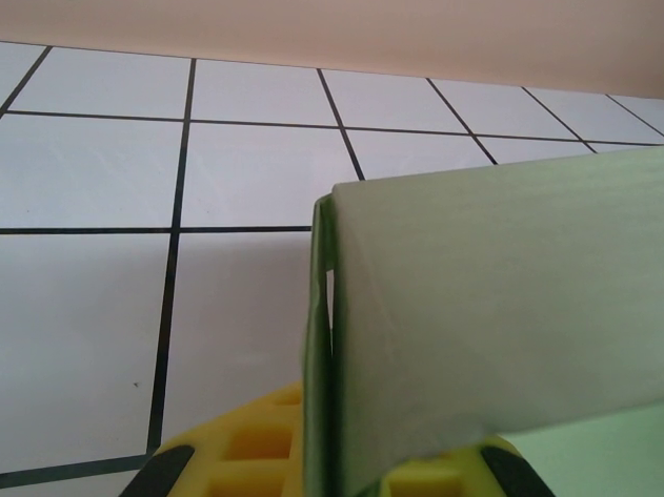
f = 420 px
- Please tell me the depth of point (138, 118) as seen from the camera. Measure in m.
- 0.251 m.
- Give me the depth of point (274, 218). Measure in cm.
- 20.6 cm.
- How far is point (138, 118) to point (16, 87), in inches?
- 3.1 in.
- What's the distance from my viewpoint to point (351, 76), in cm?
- 34.7 cm.
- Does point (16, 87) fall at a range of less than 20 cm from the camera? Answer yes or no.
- No.
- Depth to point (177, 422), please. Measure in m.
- 0.130 m.
